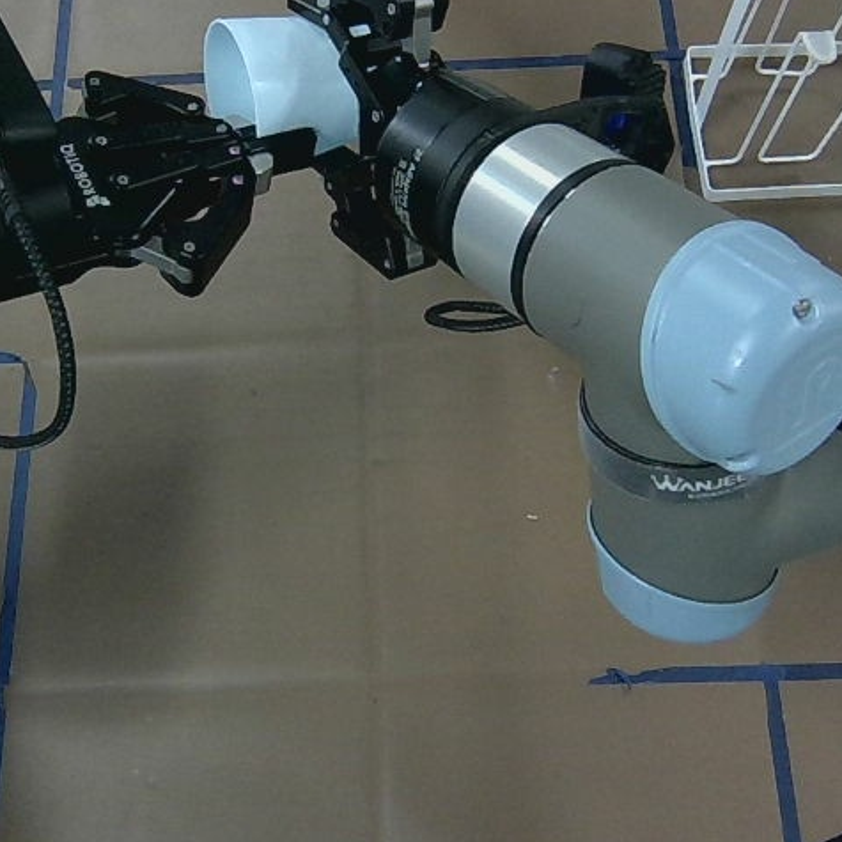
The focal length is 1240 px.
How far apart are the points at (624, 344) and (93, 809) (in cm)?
51.2
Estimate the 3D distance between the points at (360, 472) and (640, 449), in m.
0.409
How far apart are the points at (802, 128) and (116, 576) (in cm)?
60.4
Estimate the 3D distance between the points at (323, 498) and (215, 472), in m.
0.077
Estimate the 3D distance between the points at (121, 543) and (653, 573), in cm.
43.8
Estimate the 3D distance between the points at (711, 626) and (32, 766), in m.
0.461
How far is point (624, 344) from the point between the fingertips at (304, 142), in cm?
23.7
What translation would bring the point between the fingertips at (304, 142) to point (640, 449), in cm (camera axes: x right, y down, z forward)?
12.7, 13.9, -15.3
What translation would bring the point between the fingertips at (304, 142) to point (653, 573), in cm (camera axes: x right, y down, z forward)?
14.2, 19.1, -11.1
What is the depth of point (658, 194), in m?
0.442
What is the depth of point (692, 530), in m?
0.470
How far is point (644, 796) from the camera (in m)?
0.747
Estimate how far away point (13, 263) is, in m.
0.516
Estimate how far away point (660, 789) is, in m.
0.749
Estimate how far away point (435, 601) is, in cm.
80.5
